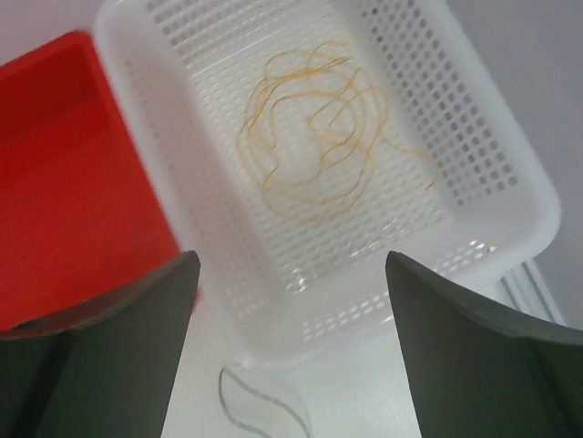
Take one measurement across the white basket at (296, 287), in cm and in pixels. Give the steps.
Physical size ≈ 28.5 cm
Edges: (161, 204), (479, 61)
Apparent size = sqrt((479 - 161)^2 + (204 - 61)^2) = 349 px
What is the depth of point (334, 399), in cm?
36.6
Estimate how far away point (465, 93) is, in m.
0.292
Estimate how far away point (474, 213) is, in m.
0.327
